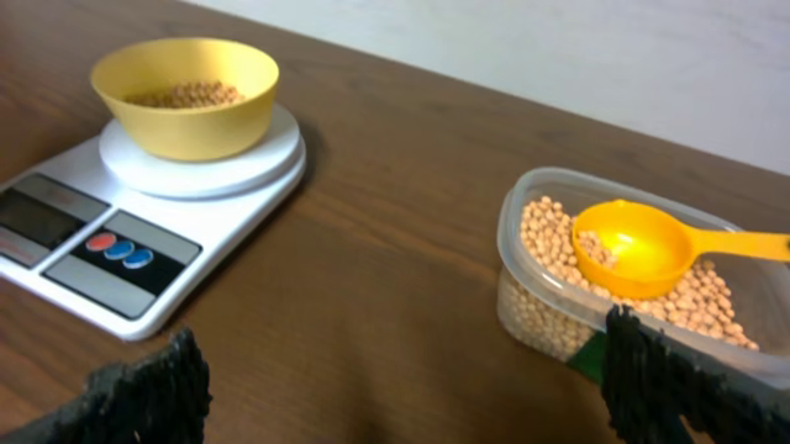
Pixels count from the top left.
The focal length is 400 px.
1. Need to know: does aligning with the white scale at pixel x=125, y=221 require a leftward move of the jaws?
Yes.
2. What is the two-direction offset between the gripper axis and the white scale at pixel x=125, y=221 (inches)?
6.6 in left; 1.3 in down.
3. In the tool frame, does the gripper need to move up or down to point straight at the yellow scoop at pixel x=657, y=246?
Down.
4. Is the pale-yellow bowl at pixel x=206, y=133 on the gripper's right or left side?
Left.
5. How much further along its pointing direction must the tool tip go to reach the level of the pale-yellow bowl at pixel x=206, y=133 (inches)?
7.1 in.
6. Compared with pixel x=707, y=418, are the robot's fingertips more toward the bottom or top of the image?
Top.
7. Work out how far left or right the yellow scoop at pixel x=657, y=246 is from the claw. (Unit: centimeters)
16.8 cm right.
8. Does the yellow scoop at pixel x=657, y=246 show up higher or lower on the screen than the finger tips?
Higher.
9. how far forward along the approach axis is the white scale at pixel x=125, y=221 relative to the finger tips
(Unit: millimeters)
152 mm.
